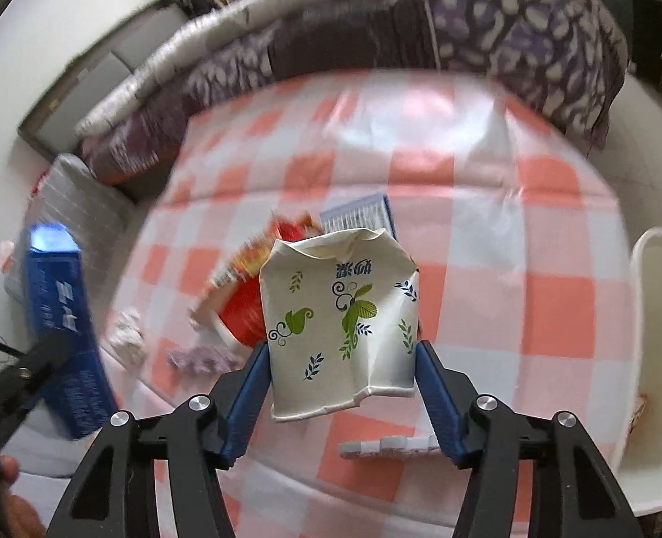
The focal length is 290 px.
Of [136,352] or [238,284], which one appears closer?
[238,284]

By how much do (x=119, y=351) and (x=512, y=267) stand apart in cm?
40.8

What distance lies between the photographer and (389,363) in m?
0.102

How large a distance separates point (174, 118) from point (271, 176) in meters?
0.487

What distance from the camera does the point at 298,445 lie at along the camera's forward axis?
0.180 meters

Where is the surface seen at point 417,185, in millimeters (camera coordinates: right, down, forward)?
(70, -69, 225)

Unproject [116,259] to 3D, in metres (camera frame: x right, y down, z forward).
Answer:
(-0.984, -0.049, 1.061)

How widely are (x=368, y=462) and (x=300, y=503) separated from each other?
2.55 inches

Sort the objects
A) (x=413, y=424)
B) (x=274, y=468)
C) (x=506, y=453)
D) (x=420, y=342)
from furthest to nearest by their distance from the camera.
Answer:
(x=274, y=468), (x=413, y=424), (x=420, y=342), (x=506, y=453)

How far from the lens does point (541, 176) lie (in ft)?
0.596

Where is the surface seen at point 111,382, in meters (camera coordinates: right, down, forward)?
(-0.323, 0.162, 0.306)

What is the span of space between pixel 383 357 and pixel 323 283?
3.7 centimetres

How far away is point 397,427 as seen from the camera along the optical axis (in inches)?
6.31

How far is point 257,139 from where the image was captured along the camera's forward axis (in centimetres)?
35.3

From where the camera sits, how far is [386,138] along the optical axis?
0.259 m

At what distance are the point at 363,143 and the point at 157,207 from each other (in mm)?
363

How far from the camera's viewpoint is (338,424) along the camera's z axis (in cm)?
17.6

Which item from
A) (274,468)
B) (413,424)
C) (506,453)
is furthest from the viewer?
(274,468)

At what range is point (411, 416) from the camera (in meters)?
0.160

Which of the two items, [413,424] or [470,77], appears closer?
[413,424]

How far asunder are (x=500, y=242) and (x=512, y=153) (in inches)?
3.74

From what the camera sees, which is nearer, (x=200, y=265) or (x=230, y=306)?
(x=230, y=306)

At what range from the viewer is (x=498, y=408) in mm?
65
